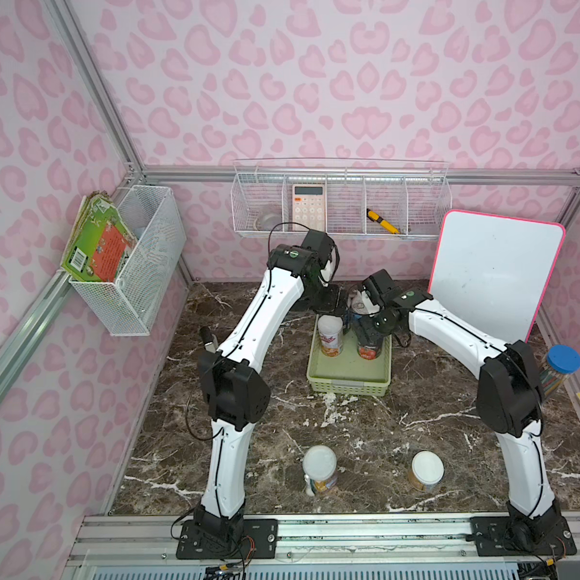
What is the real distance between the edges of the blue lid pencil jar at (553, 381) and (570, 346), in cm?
8.8
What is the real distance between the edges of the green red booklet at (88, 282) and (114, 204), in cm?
17.5
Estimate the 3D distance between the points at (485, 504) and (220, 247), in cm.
104.2
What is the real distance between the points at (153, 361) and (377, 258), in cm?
76.4
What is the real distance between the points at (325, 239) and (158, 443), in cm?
64.4
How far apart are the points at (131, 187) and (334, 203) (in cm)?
51.7
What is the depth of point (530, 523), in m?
0.64
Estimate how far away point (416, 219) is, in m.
1.03
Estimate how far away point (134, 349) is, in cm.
98.0
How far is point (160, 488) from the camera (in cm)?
81.9
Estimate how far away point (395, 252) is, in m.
1.20
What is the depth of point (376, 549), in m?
0.74
